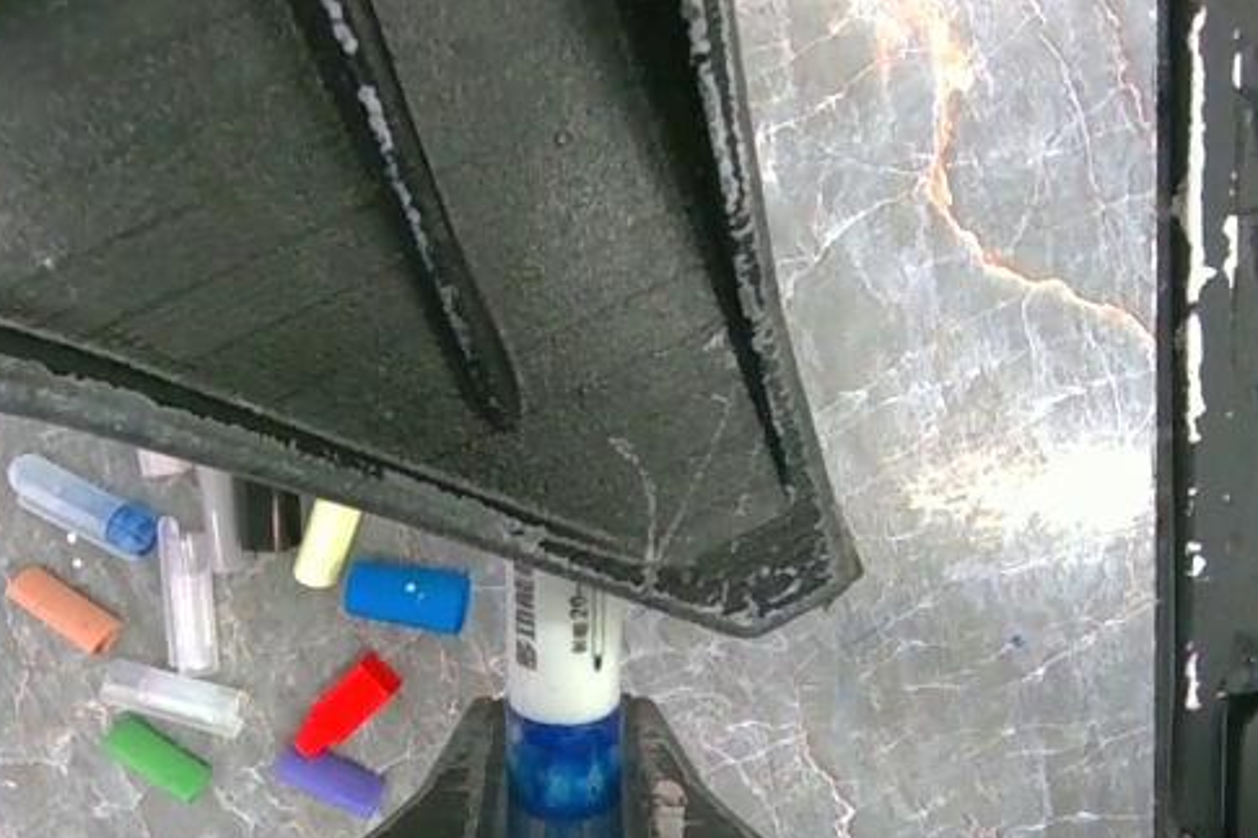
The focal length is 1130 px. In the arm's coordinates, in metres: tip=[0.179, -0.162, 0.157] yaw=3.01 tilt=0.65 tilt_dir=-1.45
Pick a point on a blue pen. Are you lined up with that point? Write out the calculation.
Blue pen: at (561, 681)
Spot straight below the gripper: (680, 508)
Gap right in the picture ≈ 0.006 m (measured in the arm's xy plane; from this camera angle, the point appears left of the landing spot)
Gap up in the picture ≈ 0.018 m (measured in the arm's xy plane; from this camera angle, the point appears below the landing spot)
Picture right, in the arm's axes = (cos(yaw), sin(yaw)) = (cos(3.01), sin(3.01)) = (-0.991, 0.131)
Picture up, in the arm's axes = (-sin(yaw), cos(yaw)) = (-0.131, -0.991)
Move = gap right · picture right + gap up · picture up = 0.006 · (-0.991, 0.131) + 0.018 · (-0.131, -0.991) = (-0.008, -0.017) m
New position = tip + move = (0.179, -0.162) + (-0.008, -0.017) = (0.171, -0.179) m
Length of the move = √((-0.008)² + (-0.017)²) = 0.019 m
Lined up (within 0.02 m)? 0.019 < 0.02, so yes
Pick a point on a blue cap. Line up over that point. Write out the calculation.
Blue cap: at (400, 592)
Spot straight below the gripper: (680, 508)
Gap right in the picture ≈ -0.072 m
Gap up in the picture ≈ -0.023 m
Picture right, in the arm's axes = (cos(yaw), sin(yaw)) = (cos(3.01), sin(3.01)) = (-0.991, 0.131)
Picture up, in the arm's axes = (-sin(yaw), cos(yaw)) = (-0.131, -0.991)
Move = gap right · picture right + gap up · picture up = -0.072 · (-0.991, 0.131) + (-0.023) · (-0.131, -0.991) = (0.074, 0.013) m
New position = tip + move = (0.179, -0.162) + (0.074, 0.013) = (0.253, -0.149) m
Length of the move = √(0.074² + 0.013²) = 0.075 m
Already lined up (within 0.02 m)? 0.075 ≥ 0.02, so no
